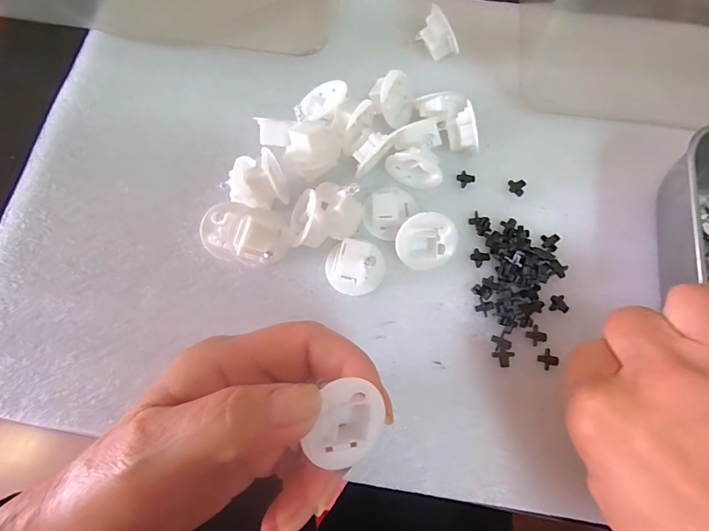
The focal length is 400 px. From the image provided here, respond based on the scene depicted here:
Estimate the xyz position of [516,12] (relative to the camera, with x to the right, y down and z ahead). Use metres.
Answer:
(0.110, -0.173, 0.273)

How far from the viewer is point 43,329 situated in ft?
0.709

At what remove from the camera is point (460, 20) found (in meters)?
0.273

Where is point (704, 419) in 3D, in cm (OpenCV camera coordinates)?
(10.9, 4.8, 12.4)

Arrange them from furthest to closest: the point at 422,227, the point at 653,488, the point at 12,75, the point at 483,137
the point at 12,75 → the point at 483,137 → the point at 422,227 → the point at 653,488

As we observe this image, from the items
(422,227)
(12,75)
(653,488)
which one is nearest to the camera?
(653,488)

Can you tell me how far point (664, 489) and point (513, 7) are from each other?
290 millimetres

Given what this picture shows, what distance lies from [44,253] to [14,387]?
72 mm

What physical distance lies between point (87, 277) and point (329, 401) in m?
0.173

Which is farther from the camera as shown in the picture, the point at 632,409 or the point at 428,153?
the point at 428,153

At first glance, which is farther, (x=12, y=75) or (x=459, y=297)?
(x=12, y=75)

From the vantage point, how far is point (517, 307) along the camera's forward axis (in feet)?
0.686

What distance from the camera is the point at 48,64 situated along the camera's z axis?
0.335 m

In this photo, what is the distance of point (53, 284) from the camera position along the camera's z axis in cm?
22.3

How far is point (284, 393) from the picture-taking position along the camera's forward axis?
13.2 cm

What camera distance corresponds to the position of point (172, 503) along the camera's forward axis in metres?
0.137

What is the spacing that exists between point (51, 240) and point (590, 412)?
0.910ft

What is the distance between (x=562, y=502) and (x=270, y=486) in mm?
238

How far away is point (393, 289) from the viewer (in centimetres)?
22.1

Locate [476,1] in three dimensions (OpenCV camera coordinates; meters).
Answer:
(0.085, -0.183, 0.277)

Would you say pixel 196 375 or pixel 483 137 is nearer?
pixel 196 375

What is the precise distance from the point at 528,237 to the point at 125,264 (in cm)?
23.7

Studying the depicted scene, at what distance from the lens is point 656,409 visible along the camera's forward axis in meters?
0.130
